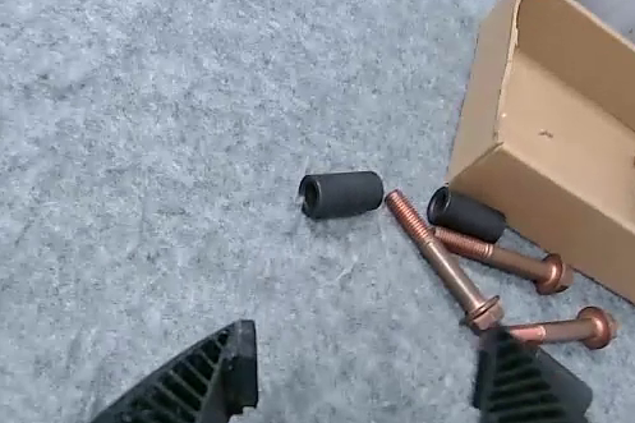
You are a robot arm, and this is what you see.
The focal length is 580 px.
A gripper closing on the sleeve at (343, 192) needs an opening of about 2.0 cm.
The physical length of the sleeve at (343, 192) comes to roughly 3.9 cm.
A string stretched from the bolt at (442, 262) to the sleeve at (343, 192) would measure 5.6 cm.
